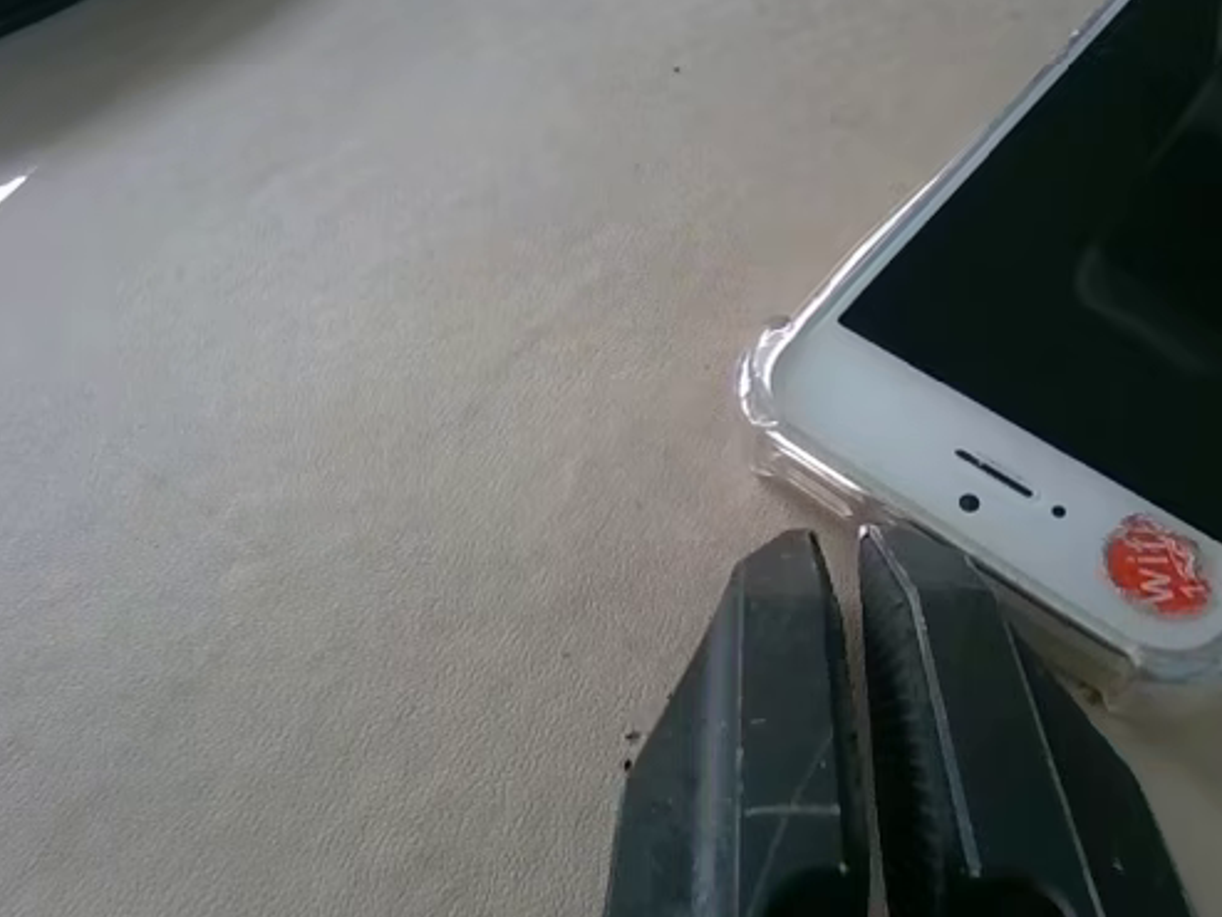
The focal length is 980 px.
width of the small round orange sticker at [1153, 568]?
1.1 cm
